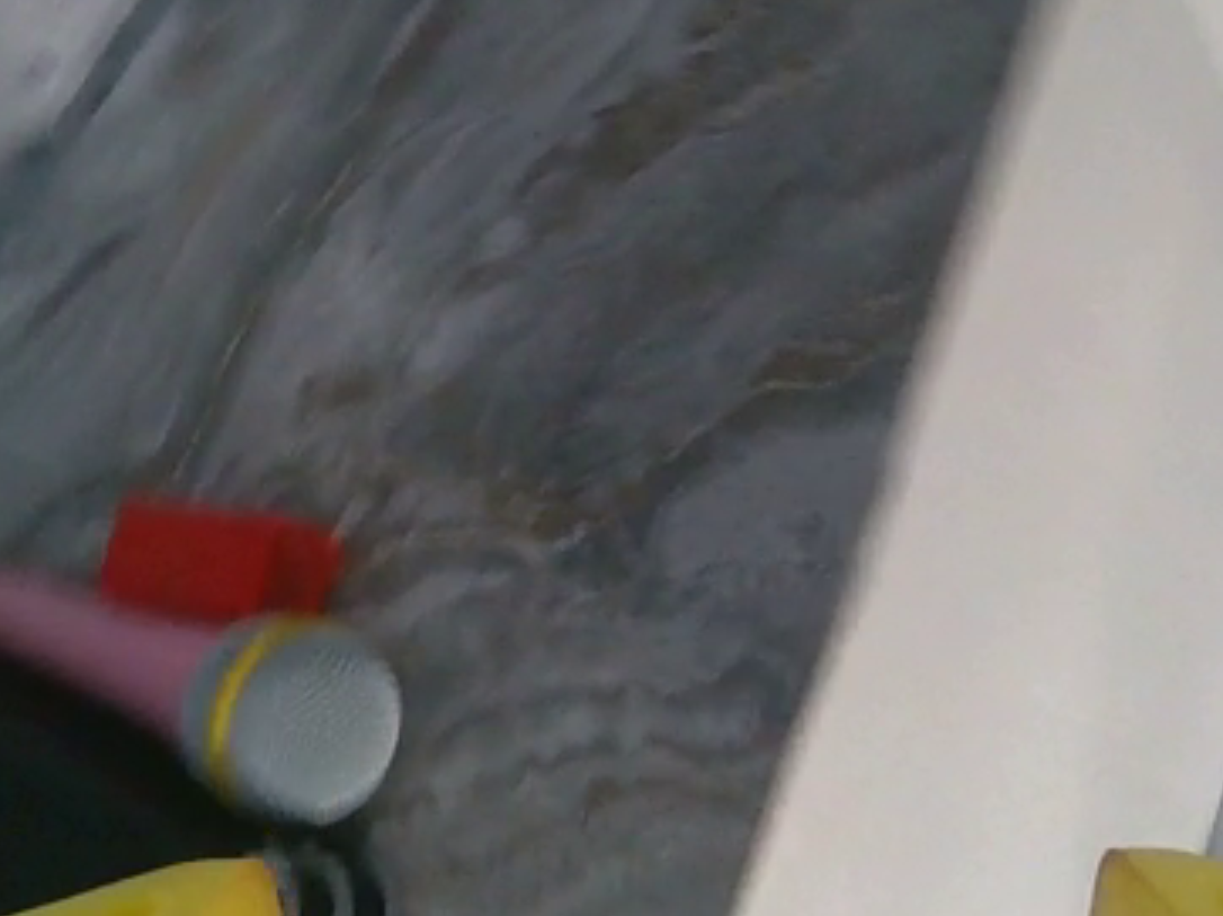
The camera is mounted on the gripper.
Which is safer from a crop that removes the bottom part of the photo, the small red block at 187,562 or the pink-handled microphone?
Answer:
the small red block
Suppose the picture is drawn on a screen starting at its top row. Which shows up first, the small red block at 187,562 or the pink-handled microphone?
Answer:
the small red block
Which way should the camera pan to push the pink-handled microphone out of the frame as quickly as possible: left or right?
Answer:
right
